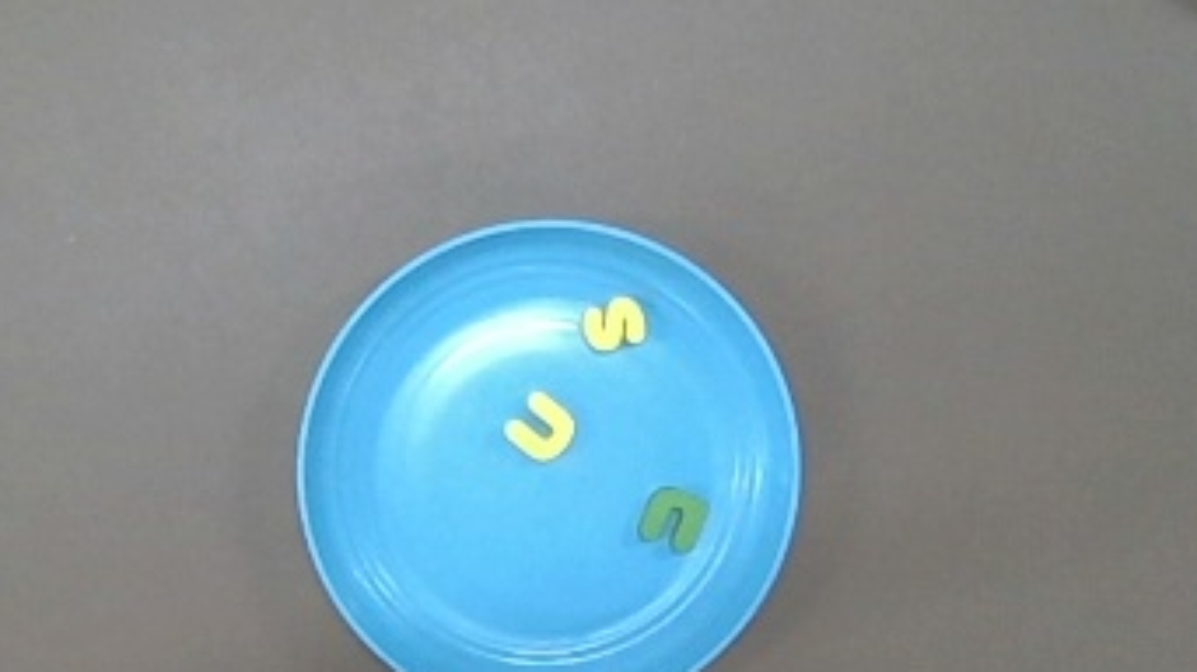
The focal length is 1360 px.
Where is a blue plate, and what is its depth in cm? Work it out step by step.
Pixel: (551, 558)
Endpoints: (299, 470), (799, 470)
Size in pixels = 799 - 299 = 500 px
Physical size ~ 19.6 cm
Distance from the camera = focal length * physical size / size in pixels = 1360 * 19.6 / 500 = 53.3 cm
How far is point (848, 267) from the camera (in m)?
0.548
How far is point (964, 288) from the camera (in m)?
0.549
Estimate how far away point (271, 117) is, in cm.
54.2
